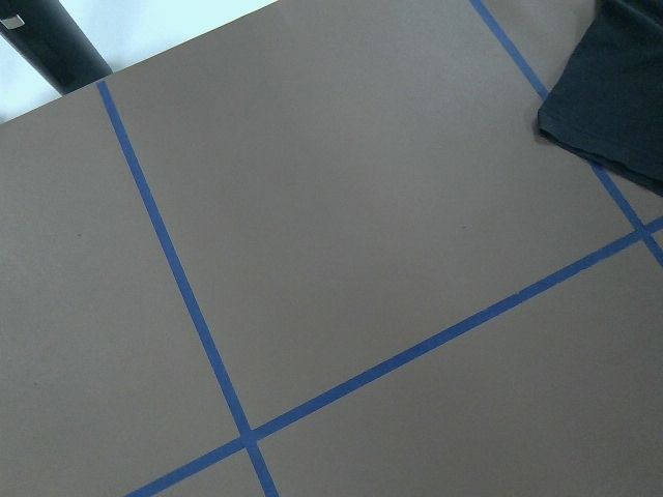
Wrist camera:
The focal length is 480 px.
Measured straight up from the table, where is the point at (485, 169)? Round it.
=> Around 0 cm.
